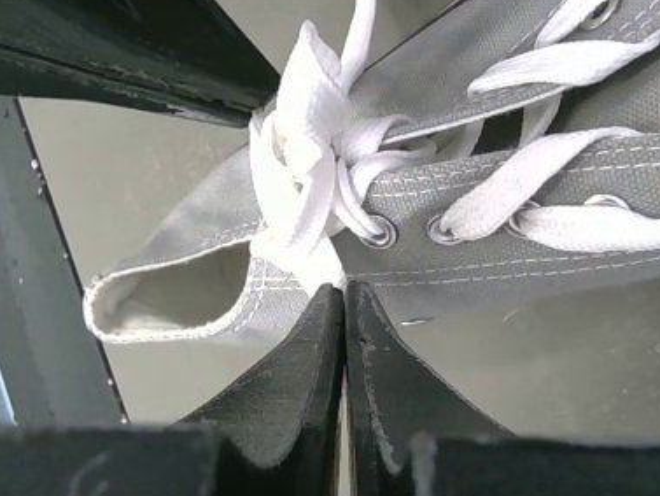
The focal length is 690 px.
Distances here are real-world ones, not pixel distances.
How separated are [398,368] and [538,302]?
11.0cm

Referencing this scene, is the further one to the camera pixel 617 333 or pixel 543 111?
pixel 617 333

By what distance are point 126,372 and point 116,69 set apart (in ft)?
0.801

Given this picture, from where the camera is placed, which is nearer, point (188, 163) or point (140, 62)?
point (140, 62)

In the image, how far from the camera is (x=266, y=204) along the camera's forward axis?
0.150m

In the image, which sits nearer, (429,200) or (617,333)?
(429,200)

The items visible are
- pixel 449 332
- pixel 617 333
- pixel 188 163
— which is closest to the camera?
pixel 617 333

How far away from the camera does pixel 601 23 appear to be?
0.130 meters

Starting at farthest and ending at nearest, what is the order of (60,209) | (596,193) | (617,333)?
(60,209)
(617,333)
(596,193)

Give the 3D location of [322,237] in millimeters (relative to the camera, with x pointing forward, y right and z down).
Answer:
(148, -1, -2)

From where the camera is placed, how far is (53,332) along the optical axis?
1.300 feet

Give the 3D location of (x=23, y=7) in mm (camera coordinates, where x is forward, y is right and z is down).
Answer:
(123, -55, -43)

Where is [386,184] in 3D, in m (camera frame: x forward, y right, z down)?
(0.143, 0.012, -0.013)

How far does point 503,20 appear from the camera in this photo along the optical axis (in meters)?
0.155

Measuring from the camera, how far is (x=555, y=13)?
14.2 cm

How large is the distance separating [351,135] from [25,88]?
0.221ft

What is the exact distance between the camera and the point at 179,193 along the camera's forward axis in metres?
0.303

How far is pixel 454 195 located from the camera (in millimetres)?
140

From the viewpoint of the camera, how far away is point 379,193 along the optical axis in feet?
0.473

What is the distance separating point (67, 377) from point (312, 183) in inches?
11.93

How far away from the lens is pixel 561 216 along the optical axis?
0.425 ft

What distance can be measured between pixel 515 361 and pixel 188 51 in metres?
0.128

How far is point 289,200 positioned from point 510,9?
0.068 m
